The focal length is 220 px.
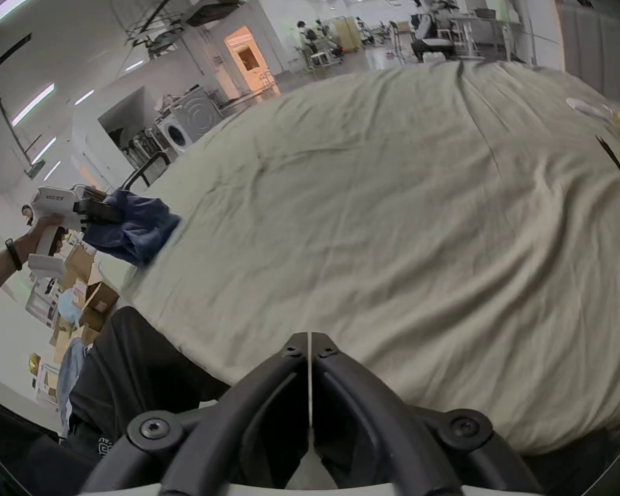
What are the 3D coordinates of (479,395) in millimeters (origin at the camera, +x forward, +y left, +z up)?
(105, -120, -106)

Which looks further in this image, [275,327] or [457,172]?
[457,172]

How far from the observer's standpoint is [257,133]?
61.7 cm

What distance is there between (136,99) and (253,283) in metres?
8.212

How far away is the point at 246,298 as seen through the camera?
0.789 ft

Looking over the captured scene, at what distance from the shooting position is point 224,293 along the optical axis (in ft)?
0.844

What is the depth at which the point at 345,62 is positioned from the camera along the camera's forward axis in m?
4.118

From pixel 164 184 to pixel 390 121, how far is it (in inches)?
34.11

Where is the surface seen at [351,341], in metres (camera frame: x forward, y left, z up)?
(0.172, -0.034, -0.076)

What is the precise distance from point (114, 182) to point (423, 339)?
7264mm

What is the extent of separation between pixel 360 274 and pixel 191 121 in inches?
112.70

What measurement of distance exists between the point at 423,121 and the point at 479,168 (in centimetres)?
16.8

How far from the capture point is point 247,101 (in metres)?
5.020

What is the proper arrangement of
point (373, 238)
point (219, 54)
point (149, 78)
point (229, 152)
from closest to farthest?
point (373, 238), point (229, 152), point (149, 78), point (219, 54)

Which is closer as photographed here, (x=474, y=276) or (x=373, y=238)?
(x=474, y=276)

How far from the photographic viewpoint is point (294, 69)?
5.218 m

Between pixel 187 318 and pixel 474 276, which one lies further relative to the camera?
pixel 187 318

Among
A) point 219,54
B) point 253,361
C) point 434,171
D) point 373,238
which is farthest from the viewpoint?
point 219,54

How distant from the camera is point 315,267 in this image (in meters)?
0.231

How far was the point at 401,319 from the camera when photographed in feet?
0.545

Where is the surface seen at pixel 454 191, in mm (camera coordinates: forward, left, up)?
(218, -166, 63)

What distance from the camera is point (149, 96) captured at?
471.8cm

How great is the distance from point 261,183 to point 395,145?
241 millimetres
